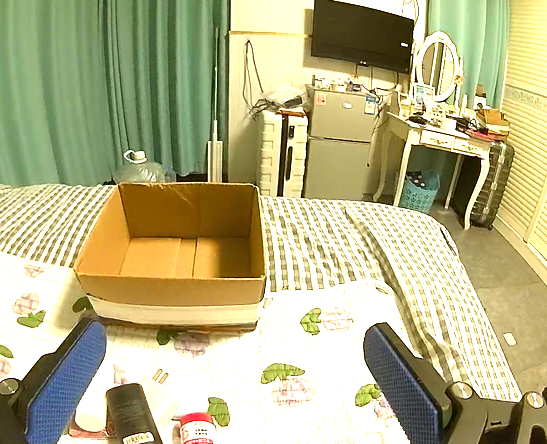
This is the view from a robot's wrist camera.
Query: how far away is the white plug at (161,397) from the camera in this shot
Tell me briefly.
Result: Depth: 26.2 cm.
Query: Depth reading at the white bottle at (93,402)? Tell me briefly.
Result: Roughly 23.1 cm from the viewpoint.
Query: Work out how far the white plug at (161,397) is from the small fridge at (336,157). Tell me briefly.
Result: Close to 180.1 cm.
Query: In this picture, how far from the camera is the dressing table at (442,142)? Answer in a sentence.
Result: It's roughly 174.2 cm from the lens.
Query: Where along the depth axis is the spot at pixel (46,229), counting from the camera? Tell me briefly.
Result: Close to 47.3 cm.
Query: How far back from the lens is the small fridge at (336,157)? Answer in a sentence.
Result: It's about 188.8 cm away.
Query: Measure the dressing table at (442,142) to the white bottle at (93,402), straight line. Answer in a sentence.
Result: That's roughly 209.7 cm.
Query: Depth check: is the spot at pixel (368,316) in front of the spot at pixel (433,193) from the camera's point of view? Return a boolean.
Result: true
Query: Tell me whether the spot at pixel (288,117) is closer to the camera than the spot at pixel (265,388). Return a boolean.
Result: false
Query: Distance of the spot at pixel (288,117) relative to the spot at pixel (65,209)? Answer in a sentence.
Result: It's about 142.3 cm.
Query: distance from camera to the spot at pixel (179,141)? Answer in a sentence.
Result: I'd say 222.2 cm.
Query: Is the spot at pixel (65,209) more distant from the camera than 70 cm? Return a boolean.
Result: false
